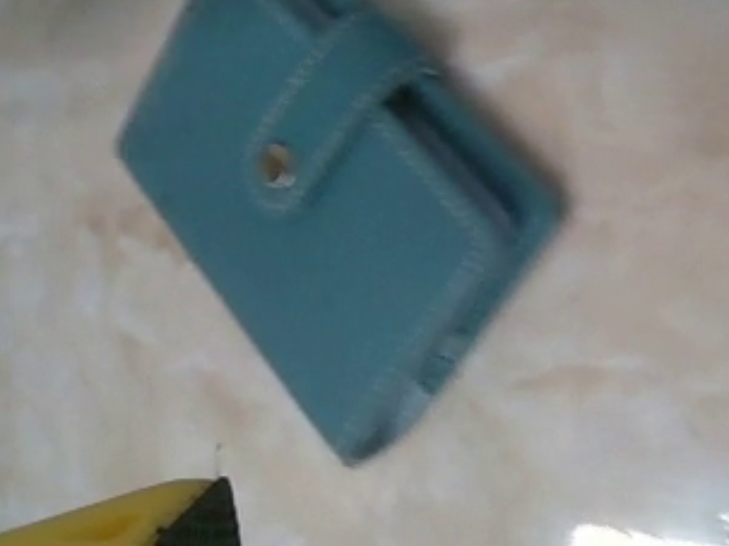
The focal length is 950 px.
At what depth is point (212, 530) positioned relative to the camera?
9.4 cm

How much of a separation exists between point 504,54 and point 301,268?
6.4cm

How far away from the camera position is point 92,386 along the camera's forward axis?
316 millimetres

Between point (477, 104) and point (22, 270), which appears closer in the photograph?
point (477, 104)

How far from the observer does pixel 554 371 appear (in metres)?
0.194

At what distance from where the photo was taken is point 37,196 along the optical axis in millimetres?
321

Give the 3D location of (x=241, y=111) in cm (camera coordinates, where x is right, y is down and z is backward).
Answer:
(-2.7, -3.7, -21.8)

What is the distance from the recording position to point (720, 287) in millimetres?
166

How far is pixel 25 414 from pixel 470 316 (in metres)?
0.207

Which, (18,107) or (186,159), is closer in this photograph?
(186,159)

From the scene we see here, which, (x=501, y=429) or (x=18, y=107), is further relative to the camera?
(x=18, y=107)

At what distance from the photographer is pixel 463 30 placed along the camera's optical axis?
0.195 m

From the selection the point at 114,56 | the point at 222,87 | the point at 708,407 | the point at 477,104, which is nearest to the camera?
the point at 708,407

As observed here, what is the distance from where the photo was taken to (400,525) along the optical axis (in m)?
0.232

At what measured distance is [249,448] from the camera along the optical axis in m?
0.267

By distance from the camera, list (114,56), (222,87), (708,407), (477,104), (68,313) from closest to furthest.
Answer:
(708,407) < (477,104) < (222,87) < (114,56) < (68,313)

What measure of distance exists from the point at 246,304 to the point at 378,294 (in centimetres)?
4.1

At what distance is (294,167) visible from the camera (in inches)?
8.09

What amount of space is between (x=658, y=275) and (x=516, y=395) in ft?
0.144

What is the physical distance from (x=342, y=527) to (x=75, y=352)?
11.9 cm

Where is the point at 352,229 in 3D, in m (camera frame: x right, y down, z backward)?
(-0.002, -0.009, -0.200)

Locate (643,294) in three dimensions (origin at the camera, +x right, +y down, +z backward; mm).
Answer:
(53, 4, -177)

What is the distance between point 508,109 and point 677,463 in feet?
0.253
